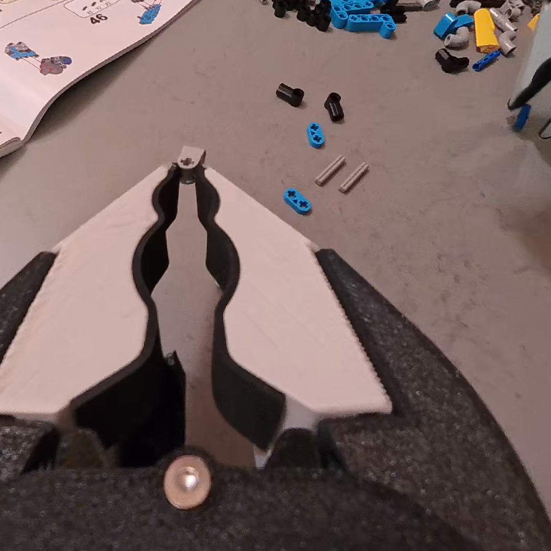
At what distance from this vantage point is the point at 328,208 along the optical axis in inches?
8.99

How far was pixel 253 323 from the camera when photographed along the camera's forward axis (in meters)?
0.080

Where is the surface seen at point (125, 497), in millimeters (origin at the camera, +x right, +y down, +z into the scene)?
(-18, 26, 52)

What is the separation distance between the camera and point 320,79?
260mm

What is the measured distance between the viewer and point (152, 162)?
209 millimetres

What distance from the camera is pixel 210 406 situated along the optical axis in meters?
0.180

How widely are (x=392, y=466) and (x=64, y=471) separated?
43 mm

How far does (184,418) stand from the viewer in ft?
0.575

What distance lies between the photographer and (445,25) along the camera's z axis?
0.292 meters

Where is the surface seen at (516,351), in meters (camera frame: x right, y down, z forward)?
(0.105, 0.031, 0.227)

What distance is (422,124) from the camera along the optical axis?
26.7 centimetres

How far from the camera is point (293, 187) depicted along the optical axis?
0.227 m

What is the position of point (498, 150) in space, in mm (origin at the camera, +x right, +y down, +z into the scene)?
(128, -78, 274)
